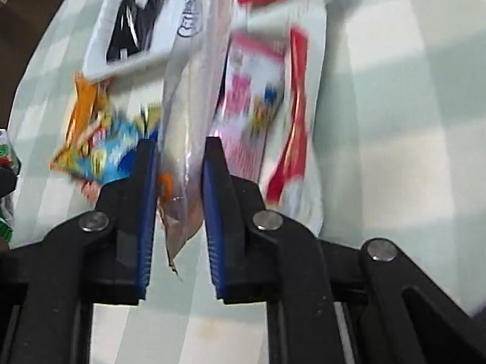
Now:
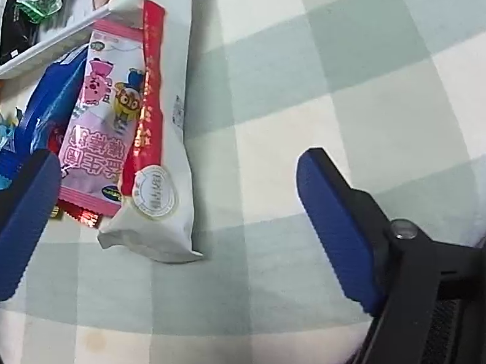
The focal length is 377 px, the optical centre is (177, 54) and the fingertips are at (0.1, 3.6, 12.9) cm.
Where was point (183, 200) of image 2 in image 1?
[316, 211]
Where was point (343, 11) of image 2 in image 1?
[456, 53]
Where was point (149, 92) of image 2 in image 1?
[298, 114]
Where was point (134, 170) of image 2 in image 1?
[282, 182]
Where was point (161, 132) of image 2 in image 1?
[305, 150]
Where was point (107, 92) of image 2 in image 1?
[247, 105]
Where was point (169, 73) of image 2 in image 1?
[309, 96]
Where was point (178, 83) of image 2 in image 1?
[312, 103]
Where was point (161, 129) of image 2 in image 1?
[306, 147]
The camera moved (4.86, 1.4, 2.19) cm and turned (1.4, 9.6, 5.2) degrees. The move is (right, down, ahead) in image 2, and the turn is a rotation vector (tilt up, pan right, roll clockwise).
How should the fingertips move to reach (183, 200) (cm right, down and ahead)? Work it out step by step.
Same point in image 1: (316, 211)
Lens distortion: too large to triangulate
Estimated depth ≈ 16.9 cm
Right of the camera ≈ 0.3 cm
Down from the camera ≈ 6.9 cm
Offset = (right, down, depth) − fingertips = (0.3, 6.9, 16.9) − (0.1, 3.6, 12.9) = (0.2, 3.3, 4.0) cm
Would closing now pinch that exact spot? no
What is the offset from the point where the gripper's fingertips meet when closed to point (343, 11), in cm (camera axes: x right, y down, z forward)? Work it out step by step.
Same point in image 1: (456, 53)
Lens distortion: too large to triangulate
Estimated depth ≈ 19.2 cm
Right of the camera ≈ 9.1 cm
Down from the camera ≈ -2.3 cm
Offset = (right, down, depth) − fingertips = (9.1, -2.3, 19.2) − (0.1, 3.6, 12.9) = (9.0, -5.9, 6.3) cm
Would closing now pinch that exact spot? no
